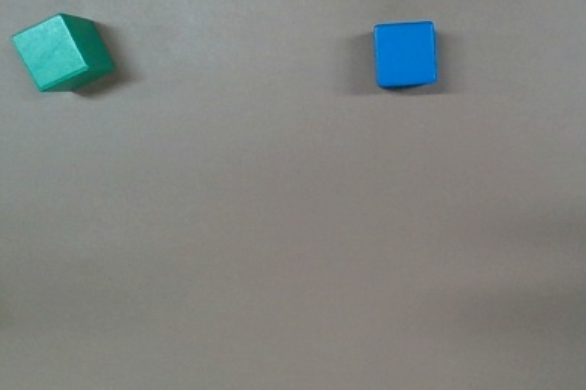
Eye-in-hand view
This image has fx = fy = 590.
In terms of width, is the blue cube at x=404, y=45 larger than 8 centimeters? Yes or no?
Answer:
No
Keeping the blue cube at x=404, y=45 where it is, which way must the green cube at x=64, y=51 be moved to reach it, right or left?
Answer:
Right
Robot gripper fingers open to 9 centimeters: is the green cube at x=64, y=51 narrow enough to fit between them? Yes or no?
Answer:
Yes
